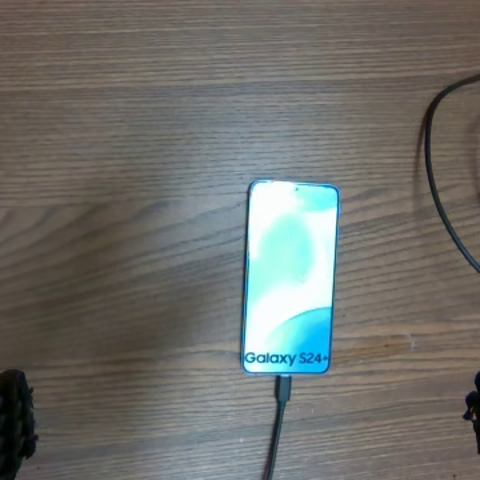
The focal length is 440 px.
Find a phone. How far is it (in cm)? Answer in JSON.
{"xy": [295, 208], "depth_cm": 35.3}
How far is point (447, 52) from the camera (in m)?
0.38
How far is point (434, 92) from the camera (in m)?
0.38
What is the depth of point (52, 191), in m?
0.33
